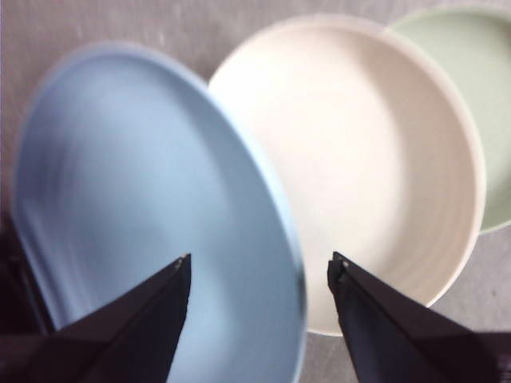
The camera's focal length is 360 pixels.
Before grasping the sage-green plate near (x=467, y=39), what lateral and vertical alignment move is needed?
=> right by 6.8 inches, up by 3.3 inches
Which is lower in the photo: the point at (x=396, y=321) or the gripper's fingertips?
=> the point at (x=396, y=321)
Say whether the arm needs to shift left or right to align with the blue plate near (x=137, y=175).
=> left
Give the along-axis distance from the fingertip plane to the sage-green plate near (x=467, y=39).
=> 8.6 inches
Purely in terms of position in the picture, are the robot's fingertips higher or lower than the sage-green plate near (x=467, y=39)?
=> lower
